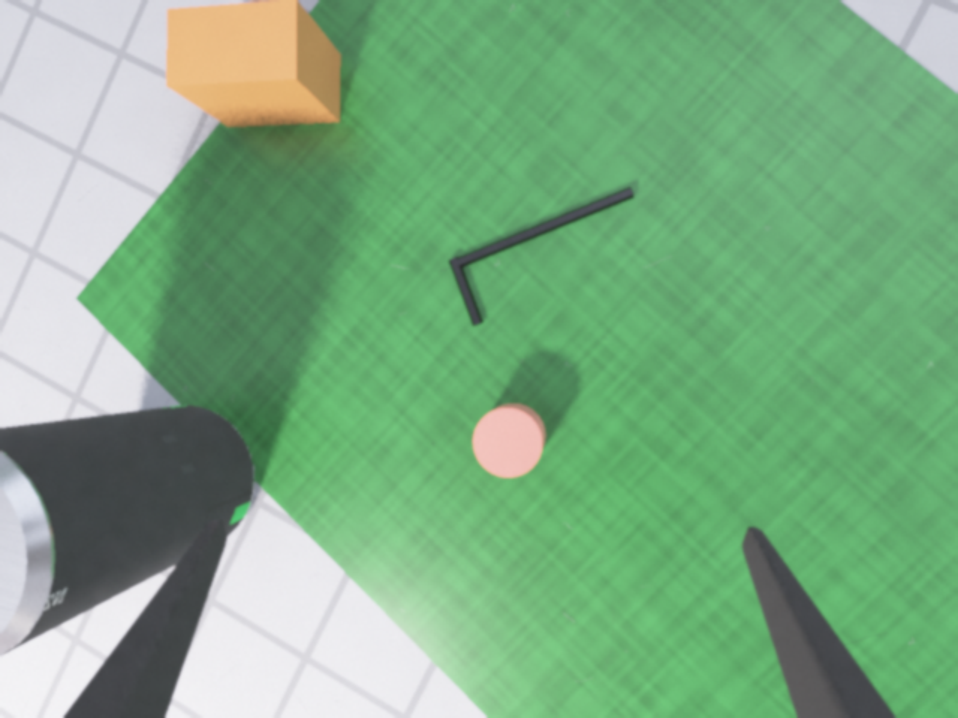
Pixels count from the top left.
end effector approach offset of the block located at (x=253, y=63):
175 mm
L/R of the can located at (x=108, y=507) w.r.t. gripper:
Left
the hex key located at (x=523, y=238) depth value:
273 mm
the hex key located at (x=523, y=238) left-right relation to gripper:
Right
the cylinder located at (x=509, y=440) offset from gripper (L/R):
10 mm right
the surface at (x=810, y=373) distance from fingertips:
183 mm
end effector tip to the surface at (x=532, y=169) distance:
184 mm
